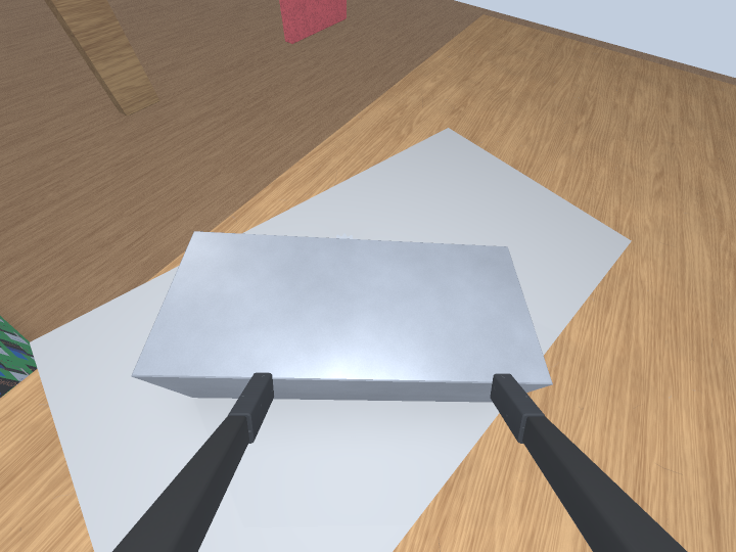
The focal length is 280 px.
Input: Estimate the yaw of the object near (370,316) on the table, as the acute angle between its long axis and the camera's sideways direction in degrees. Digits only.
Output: 0
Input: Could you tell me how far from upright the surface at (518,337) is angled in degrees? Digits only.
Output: 90
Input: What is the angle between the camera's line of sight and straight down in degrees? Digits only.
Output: 32
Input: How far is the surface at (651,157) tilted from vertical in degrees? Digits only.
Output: 90
